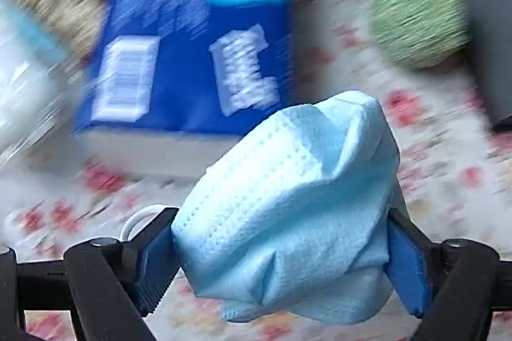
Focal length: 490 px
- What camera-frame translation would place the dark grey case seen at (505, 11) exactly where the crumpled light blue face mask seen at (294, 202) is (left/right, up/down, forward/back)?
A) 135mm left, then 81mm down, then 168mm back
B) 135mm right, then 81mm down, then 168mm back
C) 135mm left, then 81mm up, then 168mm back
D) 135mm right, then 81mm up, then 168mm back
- A
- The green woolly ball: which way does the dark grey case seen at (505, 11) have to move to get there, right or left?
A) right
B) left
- B
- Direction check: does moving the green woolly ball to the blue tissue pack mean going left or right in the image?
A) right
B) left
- B
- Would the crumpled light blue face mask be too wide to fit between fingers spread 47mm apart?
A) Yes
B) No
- A
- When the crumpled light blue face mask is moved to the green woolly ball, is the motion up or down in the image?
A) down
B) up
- B
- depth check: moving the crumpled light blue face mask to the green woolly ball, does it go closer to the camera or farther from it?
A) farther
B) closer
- A
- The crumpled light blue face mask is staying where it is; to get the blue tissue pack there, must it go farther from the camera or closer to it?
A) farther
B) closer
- B
